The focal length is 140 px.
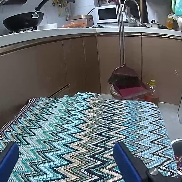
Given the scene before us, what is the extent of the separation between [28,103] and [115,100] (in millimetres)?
397

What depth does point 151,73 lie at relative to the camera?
1.267 metres

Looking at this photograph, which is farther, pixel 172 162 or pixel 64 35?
pixel 64 35

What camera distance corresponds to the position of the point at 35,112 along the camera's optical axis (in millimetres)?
535

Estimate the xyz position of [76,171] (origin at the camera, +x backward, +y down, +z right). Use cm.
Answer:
(-28.0, 18.3, -2.9)

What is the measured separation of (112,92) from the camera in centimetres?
117.2

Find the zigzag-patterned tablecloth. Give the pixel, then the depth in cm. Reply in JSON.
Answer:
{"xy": [79, 145], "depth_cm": 36.2}

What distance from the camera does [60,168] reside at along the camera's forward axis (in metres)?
0.287

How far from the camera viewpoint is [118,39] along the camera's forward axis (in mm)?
1276

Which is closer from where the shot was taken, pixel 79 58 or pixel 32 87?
pixel 32 87

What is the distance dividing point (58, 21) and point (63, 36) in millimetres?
983

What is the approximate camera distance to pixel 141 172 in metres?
0.074

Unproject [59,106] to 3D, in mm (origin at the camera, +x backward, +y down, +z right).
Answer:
(-563, 64, -129)

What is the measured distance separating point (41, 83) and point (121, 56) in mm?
708

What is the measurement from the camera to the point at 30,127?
445 millimetres

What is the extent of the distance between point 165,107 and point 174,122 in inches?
8.58

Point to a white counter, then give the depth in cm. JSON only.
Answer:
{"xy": [22, 35], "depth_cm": 55.0}

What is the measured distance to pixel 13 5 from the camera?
99.5 cm
